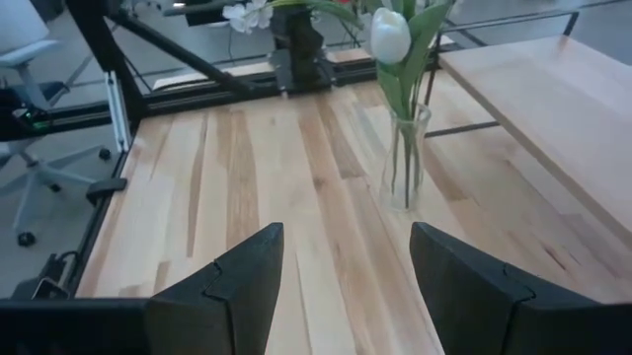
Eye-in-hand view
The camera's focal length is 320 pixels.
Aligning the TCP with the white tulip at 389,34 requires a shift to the right.
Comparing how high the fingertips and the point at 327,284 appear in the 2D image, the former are higher.
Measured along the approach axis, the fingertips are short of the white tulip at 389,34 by 7.3 in.
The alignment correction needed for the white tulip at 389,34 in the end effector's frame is 1.9 in to the right and 2.9 in up.
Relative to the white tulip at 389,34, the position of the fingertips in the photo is lower.
